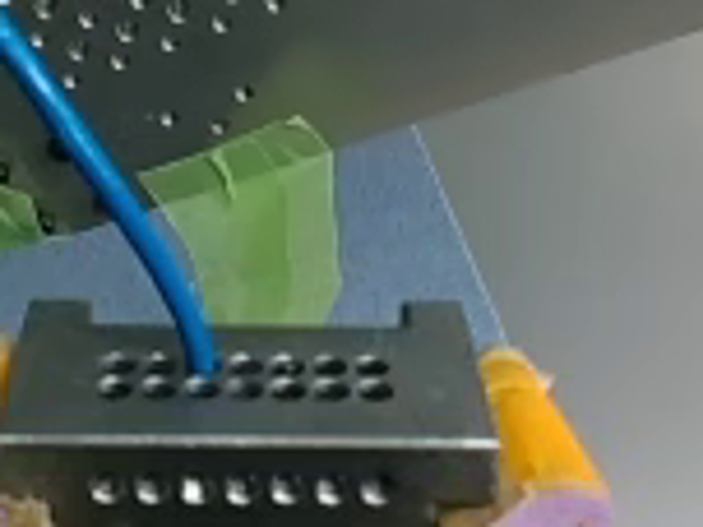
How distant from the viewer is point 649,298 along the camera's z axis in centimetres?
68.1

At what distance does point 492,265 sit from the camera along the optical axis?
67.3cm

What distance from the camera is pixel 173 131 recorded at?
49.2 centimetres

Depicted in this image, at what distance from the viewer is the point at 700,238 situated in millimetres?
652

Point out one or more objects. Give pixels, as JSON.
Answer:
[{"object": "connector", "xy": [242, 395]}]

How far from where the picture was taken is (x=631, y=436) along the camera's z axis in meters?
0.73

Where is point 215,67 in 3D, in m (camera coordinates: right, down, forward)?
(-0.046, -0.067, 0.468)

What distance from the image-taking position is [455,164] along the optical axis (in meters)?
0.64

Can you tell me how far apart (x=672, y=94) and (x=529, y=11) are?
0.17 meters

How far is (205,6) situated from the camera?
17.68 inches

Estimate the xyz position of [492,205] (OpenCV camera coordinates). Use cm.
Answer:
(6.5, -2.7, 65.4)

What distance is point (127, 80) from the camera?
0.47m

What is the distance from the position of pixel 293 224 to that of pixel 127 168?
6.5cm
